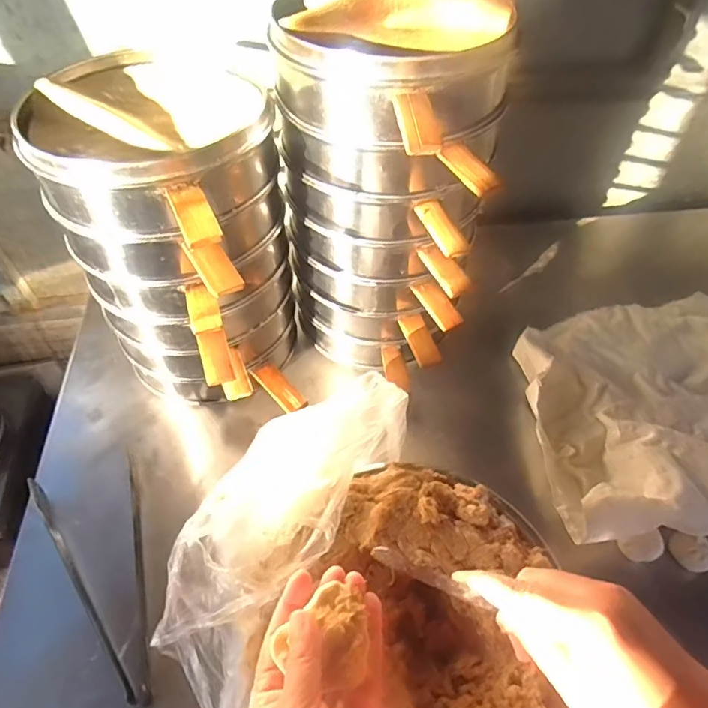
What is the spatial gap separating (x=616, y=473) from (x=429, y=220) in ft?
1.203

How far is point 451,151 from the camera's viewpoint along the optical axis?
47.5 centimetres

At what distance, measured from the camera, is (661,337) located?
73.4 cm

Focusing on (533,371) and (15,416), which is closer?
(533,371)

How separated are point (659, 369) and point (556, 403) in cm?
15.7

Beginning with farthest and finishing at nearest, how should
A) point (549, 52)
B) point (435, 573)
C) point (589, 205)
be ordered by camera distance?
point (589, 205) > point (549, 52) > point (435, 573)

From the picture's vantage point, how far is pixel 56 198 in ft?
1.580

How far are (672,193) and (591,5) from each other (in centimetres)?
41.0

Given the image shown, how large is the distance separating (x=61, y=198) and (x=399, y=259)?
1.135 ft

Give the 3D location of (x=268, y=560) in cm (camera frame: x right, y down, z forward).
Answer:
(-7.3, 17.7, 44.7)

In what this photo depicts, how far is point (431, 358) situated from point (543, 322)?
363 millimetres

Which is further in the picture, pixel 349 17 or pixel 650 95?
pixel 650 95

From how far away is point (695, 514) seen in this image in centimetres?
52.6

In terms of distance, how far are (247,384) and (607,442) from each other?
44.1cm

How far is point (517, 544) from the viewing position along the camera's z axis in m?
0.468

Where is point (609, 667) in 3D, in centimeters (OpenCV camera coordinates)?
(12.9, 15.8, 26.4)

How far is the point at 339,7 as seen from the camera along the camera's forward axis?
48.3 cm

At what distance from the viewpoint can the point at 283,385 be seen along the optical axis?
66.2 centimetres

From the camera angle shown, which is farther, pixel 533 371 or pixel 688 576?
pixel 533 371

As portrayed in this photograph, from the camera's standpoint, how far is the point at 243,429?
68.3 centimetres

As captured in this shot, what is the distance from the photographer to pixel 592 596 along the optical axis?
11.47 inches

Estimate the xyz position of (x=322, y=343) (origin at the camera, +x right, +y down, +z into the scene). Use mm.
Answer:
(-45, -15, 754)

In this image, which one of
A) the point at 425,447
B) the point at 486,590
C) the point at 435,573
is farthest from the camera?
the point at 425,447
